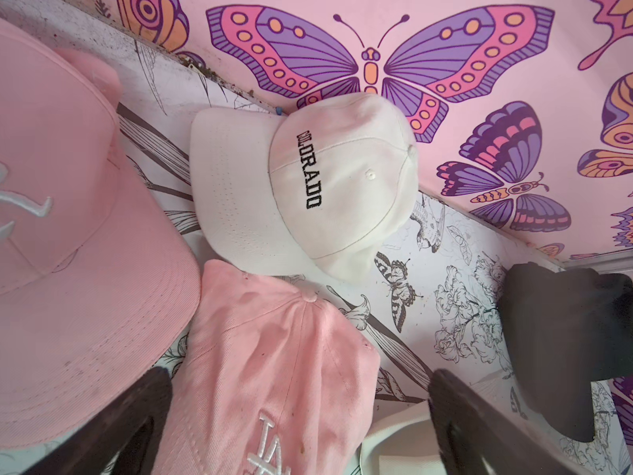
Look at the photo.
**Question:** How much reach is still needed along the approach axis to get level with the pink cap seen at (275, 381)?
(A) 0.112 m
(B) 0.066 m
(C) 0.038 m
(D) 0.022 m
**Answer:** B

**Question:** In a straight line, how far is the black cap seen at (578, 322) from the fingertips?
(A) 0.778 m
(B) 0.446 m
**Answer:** B

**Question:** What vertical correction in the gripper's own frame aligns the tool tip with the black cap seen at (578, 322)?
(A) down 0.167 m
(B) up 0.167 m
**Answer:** A

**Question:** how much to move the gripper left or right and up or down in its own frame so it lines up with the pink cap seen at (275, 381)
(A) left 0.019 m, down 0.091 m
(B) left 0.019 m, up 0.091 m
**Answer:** A

